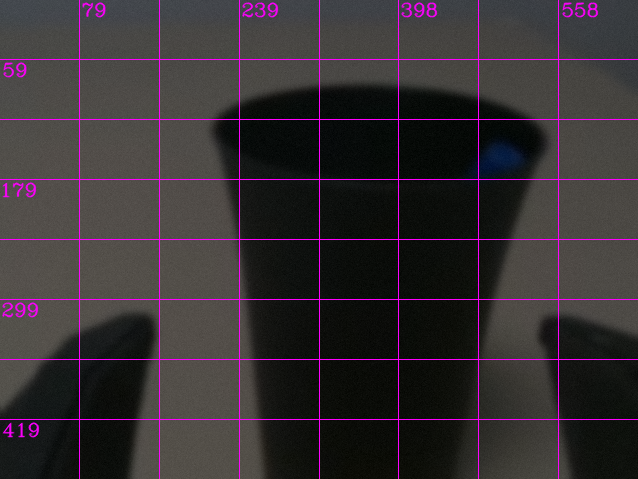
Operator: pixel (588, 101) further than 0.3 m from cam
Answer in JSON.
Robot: {"value": true}
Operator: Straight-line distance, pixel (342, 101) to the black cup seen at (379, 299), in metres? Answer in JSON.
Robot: {"value_m": 0.078}
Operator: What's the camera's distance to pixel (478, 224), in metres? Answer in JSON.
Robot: {"value_m": 0.179}
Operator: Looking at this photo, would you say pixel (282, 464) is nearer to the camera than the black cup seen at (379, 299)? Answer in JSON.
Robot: {"value": false}
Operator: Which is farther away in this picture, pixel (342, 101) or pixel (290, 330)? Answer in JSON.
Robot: {"value": "pixel (342, 101)"}
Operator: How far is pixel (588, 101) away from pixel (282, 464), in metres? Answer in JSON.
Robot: {"value_m": 0.552}
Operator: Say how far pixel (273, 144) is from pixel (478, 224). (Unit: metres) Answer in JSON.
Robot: {"value_m": 0.072}
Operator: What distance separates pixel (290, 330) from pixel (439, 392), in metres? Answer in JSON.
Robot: {"value_m": 0.047}
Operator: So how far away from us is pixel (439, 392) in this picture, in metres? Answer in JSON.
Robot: {"value_m": 0.207}
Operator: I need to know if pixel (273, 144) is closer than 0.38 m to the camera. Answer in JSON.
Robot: {"value": true}
